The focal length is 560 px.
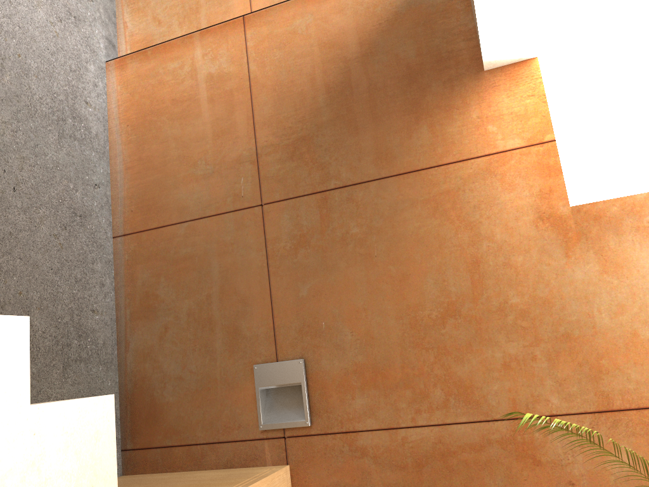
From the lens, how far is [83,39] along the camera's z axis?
2.75 m

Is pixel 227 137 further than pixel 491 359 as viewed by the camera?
Yes

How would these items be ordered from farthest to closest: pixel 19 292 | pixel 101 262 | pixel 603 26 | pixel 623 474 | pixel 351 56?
1. pixel 101 262
2. pixel 351 56
3. pixel 19 292
4. pixel 603 26
5. pixel 623 474

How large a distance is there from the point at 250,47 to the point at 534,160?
54.1 inches

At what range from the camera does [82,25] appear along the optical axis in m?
2.76

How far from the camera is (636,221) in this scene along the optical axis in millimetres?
1953

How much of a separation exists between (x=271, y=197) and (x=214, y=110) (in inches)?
20.9

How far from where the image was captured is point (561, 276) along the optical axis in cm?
200

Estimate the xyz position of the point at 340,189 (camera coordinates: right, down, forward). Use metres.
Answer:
(0.07, -0.23, 2.34)

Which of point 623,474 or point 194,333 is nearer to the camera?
point 623,474

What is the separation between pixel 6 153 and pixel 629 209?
2.33m

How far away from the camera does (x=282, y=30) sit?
2.56 metres

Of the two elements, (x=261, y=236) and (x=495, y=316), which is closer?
(x=495, y=316)

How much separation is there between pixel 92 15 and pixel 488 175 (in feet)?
7.00

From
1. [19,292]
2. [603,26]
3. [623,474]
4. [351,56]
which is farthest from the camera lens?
[351,56]

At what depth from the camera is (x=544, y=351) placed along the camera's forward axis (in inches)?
78.1

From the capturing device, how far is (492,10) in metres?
1.82

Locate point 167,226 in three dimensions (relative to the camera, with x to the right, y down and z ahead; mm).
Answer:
(-727, -78, 2596)

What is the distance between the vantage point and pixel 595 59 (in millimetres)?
2232

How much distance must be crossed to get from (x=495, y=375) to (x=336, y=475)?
0.72m

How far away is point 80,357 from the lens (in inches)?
92.8

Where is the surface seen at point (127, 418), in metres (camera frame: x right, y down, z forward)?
(-0.88, 0.78, 2.50)

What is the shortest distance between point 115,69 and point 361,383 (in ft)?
6.51
